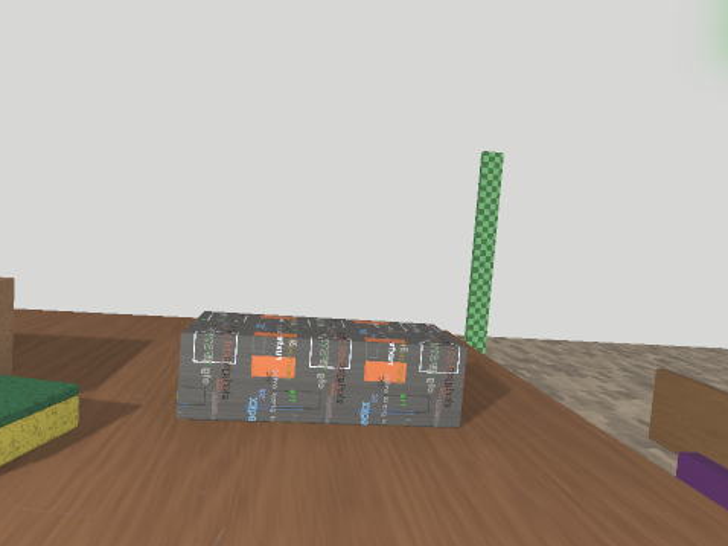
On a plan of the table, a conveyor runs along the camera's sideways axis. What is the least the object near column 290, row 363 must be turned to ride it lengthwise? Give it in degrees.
7 degrees

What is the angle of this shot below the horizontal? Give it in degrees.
4 degrees

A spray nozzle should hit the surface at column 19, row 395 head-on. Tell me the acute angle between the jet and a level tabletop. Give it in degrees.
90 degrees

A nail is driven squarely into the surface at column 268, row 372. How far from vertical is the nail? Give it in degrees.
90 degrees

